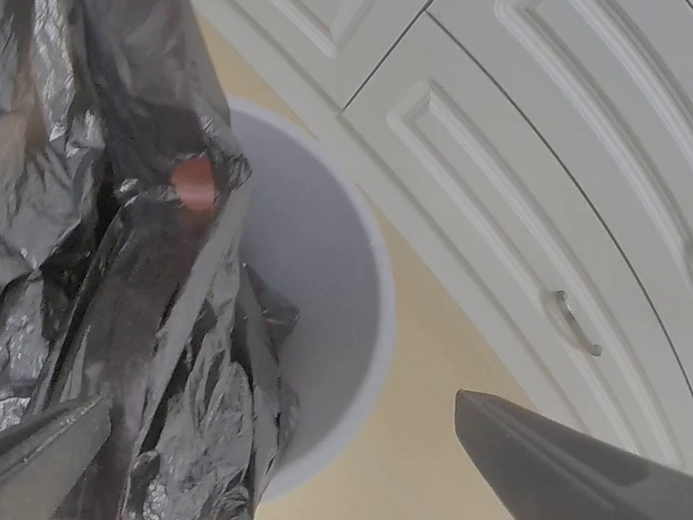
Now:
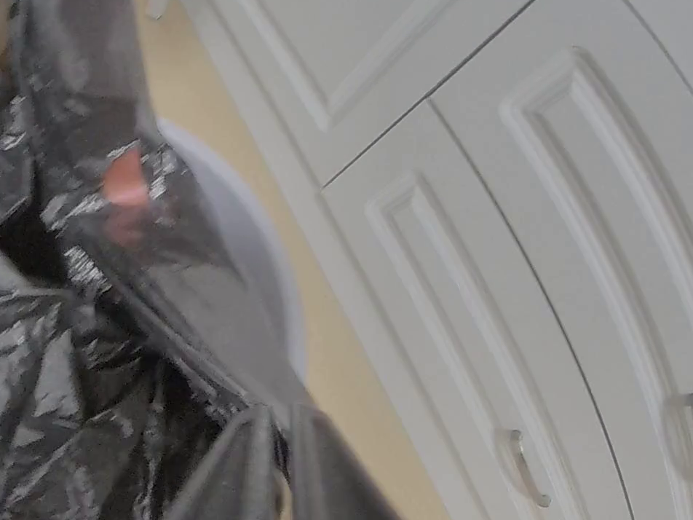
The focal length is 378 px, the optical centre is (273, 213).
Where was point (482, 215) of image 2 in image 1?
[495, 108]
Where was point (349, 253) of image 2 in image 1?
[380, 165]
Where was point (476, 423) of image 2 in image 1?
[524, 292]
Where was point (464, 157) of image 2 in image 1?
[470, 59]
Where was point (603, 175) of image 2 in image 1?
[597, 56]
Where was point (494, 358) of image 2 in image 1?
[529, 232]
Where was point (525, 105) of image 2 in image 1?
[516, 3]
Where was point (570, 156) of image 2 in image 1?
[565, 44]
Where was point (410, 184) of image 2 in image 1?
[424, 92]
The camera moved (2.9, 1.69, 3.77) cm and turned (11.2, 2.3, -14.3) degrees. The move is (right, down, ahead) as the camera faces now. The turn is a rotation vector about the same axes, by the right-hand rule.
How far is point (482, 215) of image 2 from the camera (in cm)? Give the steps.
Match in image 1: (495, 108)
Lens distortion: too large to triangulate
Estimated depth ≈ 32.0 cm
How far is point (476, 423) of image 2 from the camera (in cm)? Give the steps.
Match in image 1: (524, 292)
Lens distortion: too large to triangulate
Estimated depth ≈ 36.0 cm
